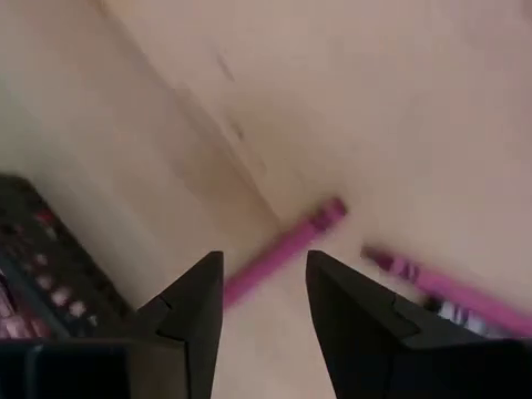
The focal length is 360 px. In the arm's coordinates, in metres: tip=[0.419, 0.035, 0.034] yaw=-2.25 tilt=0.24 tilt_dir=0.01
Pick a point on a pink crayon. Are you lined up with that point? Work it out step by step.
Pink crayon: pixel (293, 243)
Spot straight below the gripper: (276, 231)
Offset right in the image ~ 0.008 m
Offset up in the image ~ -0.003 m
Image right, in the arm's axes = (cos(yaw), sin(yaw)) = (cos(-2.25), sin(-2.25)) = (-0.628, -0.778)
Image up, in the arm's axes = (-sin(yaw), cos(yaw)) = (0.778, -0.628)
Move = offset right * image right + offset up * image up = 0.008 * (-0.628, -0.778) + (-0.003) * (0.778, -0.628) = (-0.007, -0.004) m
New position = tip + move = (0.419, 0.035) + (-0.007, -0.004) = (0.412, 0.031) m
Distance to move = sqrt((-0.007)**2 + (-0.004)**2) = 0.008 m
Lined up (within 0.02 m)? 0.008 < 0.02, so yes
